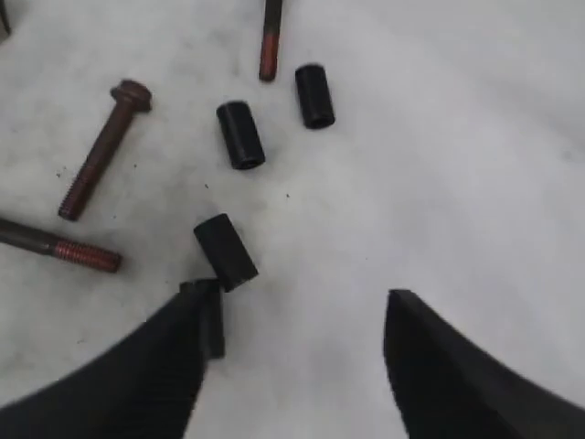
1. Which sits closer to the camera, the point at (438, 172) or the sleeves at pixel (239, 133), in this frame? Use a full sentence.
Comparing how far the point at (438, 172) and the sleeves at pixel (239, 133) are from the camera, the nearer is the sleeves at pixel (239, 133).
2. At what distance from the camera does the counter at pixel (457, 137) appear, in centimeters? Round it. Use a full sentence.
From where the picture was taken, the counter at pixel (457, 137) is about 28 centimeters away.
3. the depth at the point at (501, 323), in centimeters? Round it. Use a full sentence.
The point at (501, 323) is at a depth of 25 centimeters.
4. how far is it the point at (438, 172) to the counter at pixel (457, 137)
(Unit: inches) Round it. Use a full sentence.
The point at (438, 172) and the counter at pixel (457, 137) sit about 1 inch from each other.
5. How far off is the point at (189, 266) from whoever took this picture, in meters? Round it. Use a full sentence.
In camera coordinates, the point at (189, 266) has a depth of 0.21 meters.
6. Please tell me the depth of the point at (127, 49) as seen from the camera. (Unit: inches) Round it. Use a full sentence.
In camera coordinates, the point at (127, 49) has a depth of 9 inches.
